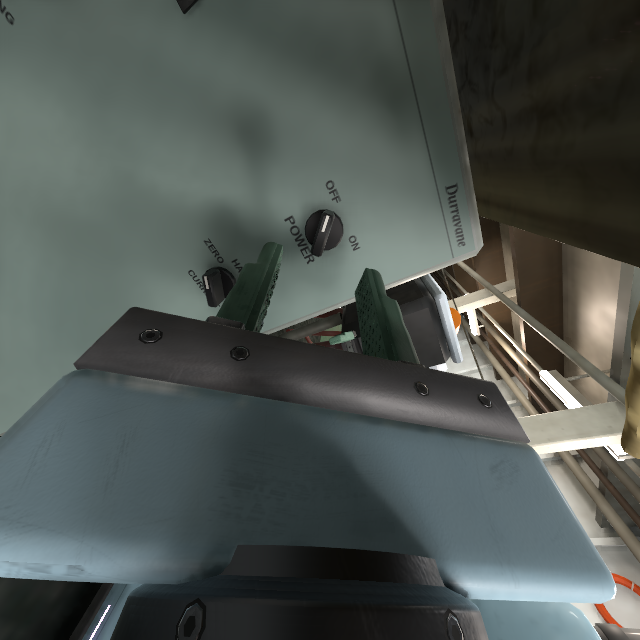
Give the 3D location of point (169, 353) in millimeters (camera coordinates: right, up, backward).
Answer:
(-34, -8, -54)

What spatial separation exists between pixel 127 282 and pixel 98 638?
28.24 inches

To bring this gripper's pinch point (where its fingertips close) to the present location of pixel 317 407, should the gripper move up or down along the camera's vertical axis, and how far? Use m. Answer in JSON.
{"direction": "down", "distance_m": 0.051}

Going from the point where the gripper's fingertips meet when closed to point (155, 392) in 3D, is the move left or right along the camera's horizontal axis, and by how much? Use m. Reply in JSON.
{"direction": "left", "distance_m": 0.033}

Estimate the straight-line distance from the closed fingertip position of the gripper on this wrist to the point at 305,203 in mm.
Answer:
86

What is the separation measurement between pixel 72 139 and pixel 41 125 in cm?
2.4

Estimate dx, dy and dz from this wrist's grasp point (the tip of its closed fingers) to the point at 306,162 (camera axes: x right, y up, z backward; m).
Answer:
(-0.011, 0.092, -0.037)

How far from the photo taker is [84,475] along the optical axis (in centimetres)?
3.5

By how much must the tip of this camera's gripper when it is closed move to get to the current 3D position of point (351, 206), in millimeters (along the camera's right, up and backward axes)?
(25, 64, -49)

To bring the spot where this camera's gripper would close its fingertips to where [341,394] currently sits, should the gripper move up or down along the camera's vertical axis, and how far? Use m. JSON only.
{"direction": "down", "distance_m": 0.050}

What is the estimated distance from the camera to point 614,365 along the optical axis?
218.3cm

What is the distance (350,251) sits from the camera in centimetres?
21.8

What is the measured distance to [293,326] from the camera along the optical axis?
7.199ft

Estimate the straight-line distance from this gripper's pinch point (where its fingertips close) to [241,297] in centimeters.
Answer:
6.8

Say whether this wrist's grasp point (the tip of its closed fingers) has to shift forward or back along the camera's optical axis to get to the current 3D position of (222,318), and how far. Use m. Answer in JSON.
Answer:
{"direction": "back", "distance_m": 0.071}

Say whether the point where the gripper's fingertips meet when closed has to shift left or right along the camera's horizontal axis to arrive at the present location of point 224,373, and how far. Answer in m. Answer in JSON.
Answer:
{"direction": "left", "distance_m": 0.023}

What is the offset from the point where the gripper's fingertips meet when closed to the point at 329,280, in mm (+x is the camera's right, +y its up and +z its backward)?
(9, 8, -86)

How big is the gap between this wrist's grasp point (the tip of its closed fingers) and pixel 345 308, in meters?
0.573

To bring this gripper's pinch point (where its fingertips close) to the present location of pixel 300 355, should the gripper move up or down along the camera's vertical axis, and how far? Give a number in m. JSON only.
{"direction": "down", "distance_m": 0.041}

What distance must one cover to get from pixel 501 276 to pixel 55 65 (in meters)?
5.985
